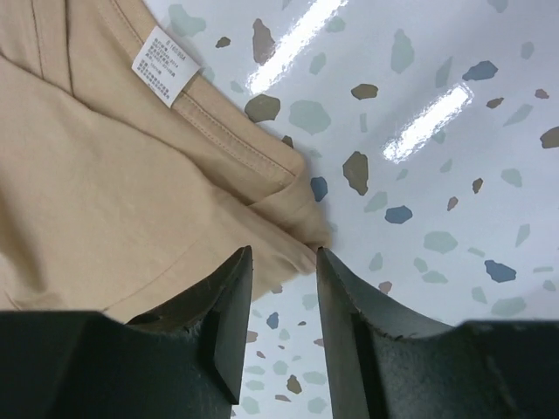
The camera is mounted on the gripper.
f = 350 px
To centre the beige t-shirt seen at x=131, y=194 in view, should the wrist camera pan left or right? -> Left
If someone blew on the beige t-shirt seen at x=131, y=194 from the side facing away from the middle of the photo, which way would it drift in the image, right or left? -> Right
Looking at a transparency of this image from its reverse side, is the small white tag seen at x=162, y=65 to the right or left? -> Right
